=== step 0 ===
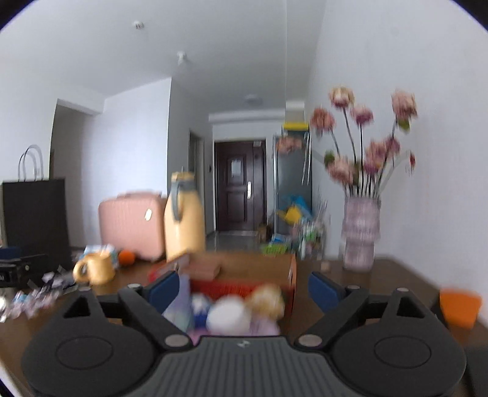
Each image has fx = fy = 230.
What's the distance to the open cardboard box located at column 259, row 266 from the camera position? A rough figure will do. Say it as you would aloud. sixty-six centimetres
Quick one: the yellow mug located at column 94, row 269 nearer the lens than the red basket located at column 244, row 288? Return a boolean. false
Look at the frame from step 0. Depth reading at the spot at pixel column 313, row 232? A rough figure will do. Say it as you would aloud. two hundred fifteen centimetres
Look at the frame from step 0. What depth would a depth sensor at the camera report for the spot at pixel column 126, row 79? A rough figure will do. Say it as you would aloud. two hundred fifty-two centimetres
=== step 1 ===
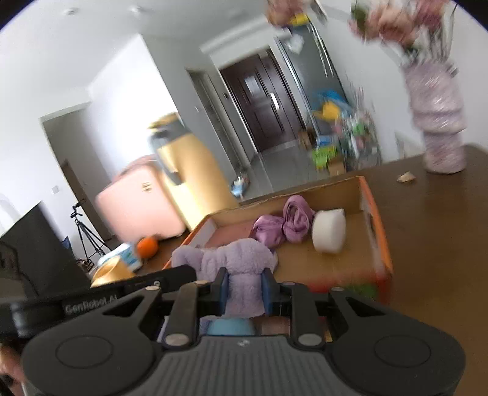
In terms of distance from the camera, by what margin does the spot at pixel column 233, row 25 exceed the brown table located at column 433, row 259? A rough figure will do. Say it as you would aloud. two hundred seventy-four centimetres
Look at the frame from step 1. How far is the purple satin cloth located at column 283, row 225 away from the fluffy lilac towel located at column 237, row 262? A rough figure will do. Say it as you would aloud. twenty-six centimetres
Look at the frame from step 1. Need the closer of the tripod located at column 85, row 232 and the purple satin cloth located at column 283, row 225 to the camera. the purple satin cloth
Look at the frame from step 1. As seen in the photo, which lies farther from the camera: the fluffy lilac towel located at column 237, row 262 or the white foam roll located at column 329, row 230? the white foam roll
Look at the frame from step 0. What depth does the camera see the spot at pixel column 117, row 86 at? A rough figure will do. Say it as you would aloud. two hundred seventy centimetres
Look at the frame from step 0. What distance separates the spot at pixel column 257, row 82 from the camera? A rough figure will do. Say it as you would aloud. three hundred six centimetres
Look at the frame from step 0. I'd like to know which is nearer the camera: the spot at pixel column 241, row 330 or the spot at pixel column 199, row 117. the spot at pixel column 241, row 330
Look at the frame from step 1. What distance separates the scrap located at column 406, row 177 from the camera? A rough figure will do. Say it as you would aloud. thirty-nine centimetres
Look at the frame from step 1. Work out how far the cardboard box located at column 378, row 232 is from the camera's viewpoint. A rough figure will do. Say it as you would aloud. twenty-two centimetres
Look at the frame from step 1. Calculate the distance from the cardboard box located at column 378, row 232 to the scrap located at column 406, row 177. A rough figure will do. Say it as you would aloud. twenty-eight centimetres
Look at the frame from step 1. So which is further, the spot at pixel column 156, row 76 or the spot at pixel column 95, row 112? the spot at pixel column 95, row 112
